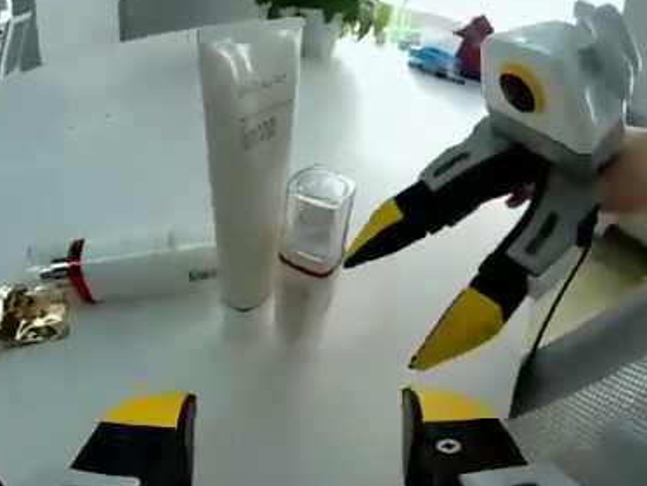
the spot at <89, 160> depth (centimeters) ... 37.4
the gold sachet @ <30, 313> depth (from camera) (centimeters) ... 20.5
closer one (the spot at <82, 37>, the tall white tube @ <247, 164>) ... tall white tube @ <247, 164>
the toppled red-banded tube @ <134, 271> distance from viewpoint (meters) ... 0.226
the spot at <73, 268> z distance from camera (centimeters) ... 20.8
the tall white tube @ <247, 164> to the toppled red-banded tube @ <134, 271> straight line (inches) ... 5.2
